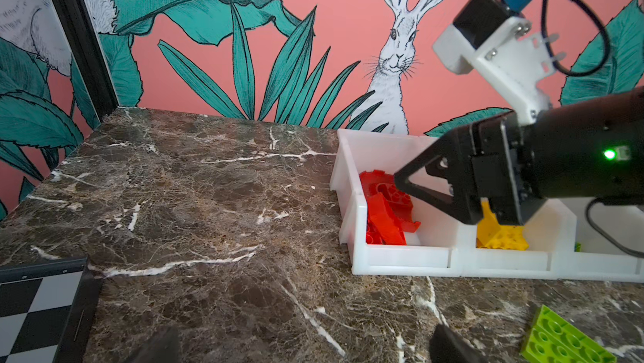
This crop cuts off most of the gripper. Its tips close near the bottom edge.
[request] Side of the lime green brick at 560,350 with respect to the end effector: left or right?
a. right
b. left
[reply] a. right
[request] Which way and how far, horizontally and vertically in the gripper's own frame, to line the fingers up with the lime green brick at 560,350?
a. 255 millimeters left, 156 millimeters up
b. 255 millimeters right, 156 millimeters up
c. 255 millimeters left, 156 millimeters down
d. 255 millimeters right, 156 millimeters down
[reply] d. 255 millimeters right, 156 millimeters down
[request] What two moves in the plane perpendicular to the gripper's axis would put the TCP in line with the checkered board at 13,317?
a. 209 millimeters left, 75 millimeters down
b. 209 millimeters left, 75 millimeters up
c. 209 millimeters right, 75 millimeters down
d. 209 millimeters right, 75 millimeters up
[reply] a. 209 millimeters left, 75 millimeters down
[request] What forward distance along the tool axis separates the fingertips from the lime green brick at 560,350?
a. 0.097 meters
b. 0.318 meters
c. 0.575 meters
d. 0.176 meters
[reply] a. 0.097 meters
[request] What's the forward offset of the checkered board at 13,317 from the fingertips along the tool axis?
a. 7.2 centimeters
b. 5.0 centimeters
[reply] a. 7.2 centimeters
